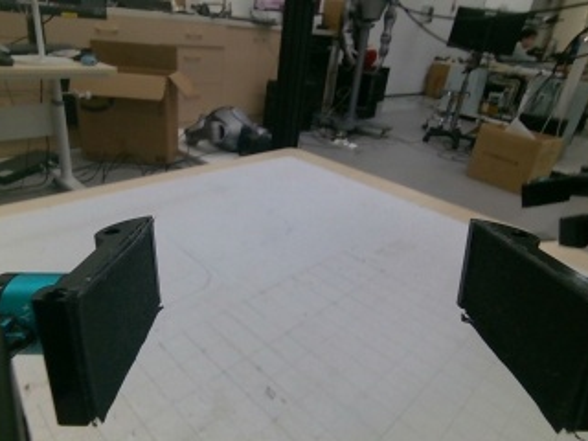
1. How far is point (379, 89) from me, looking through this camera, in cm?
424.6 cm
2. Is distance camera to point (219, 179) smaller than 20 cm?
No
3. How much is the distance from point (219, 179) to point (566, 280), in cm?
52.5 cm
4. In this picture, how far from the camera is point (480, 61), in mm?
3702 mm
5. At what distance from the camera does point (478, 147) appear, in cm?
282.0 cm
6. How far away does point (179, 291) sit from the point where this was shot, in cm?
33.0 cm
